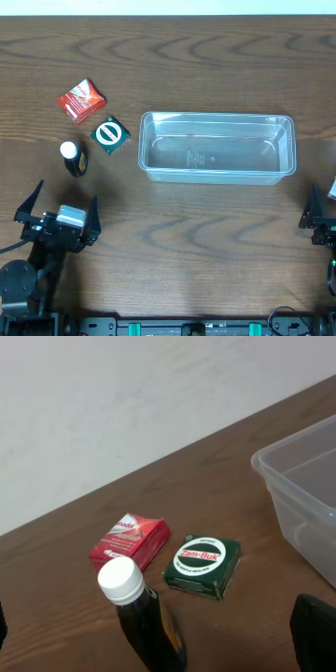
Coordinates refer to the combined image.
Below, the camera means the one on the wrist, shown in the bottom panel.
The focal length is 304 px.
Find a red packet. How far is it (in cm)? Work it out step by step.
Position in the image: (130, 541)
Opposite edges: (110, 530), (151, 561)
Size in the image = sqrt((151 - 110)^2 + (561 - 530)^2) = 51 px
Real size ≈ 6.9 cm
Distance from the camera = focal length * real size / size in the image = 304 * 6.9 / 51 = 41.1 cm
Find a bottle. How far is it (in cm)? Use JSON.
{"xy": [143, 617], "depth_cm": 21.7}
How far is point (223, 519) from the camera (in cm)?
39.7
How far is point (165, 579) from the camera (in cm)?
32.7
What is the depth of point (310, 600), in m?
0.086
